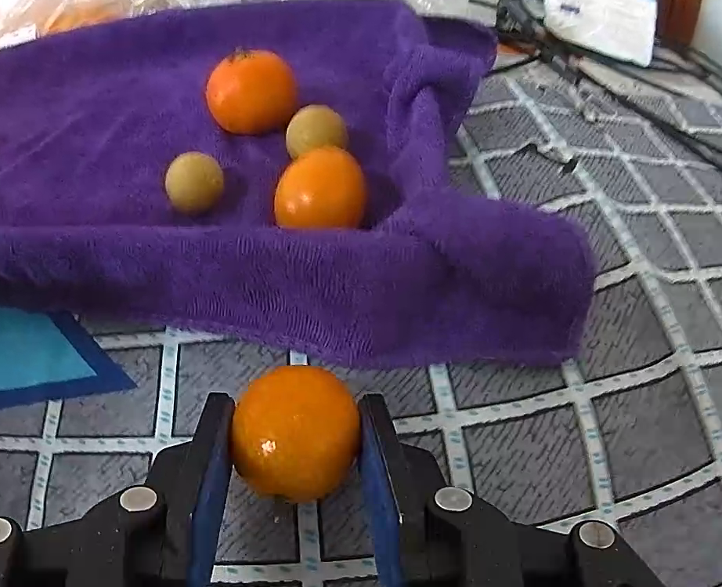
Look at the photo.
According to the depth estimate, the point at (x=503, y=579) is 61mm from the camera.
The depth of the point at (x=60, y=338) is 151mm.
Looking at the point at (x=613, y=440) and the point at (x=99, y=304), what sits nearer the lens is the point at (x=613, y=440).
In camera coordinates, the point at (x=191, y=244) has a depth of 131mm.
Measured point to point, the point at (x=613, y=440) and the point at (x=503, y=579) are 85mm apart.
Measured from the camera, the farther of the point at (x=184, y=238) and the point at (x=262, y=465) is the point at (x=184, y=238).
